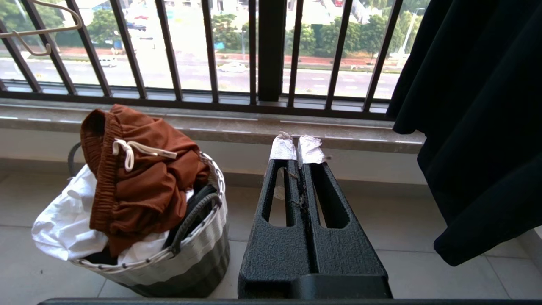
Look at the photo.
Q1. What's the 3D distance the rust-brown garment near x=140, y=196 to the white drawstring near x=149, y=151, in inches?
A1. Around 4 inches.

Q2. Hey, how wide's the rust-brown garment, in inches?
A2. Around 9 inches.

